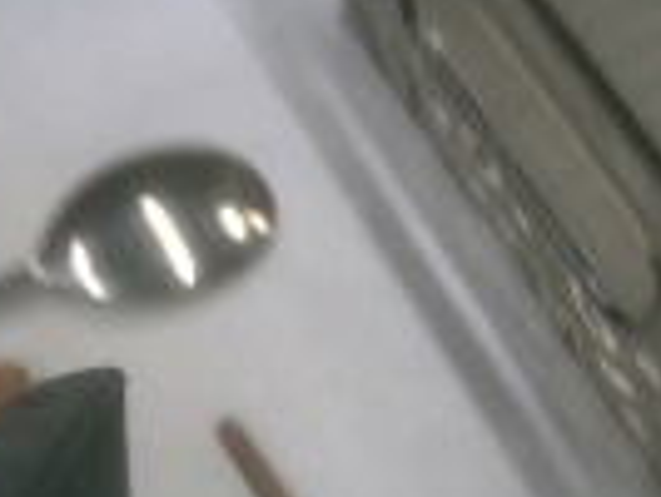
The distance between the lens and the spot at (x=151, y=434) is 9 inches.
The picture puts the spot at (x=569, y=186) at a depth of 8 inches.
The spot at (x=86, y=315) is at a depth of 9 inches.
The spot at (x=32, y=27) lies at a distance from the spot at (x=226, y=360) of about 4 inches.
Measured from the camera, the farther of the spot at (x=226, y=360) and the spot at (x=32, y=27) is the spot at (x=32, y=27).
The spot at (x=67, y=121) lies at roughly 10 inches from the camera.
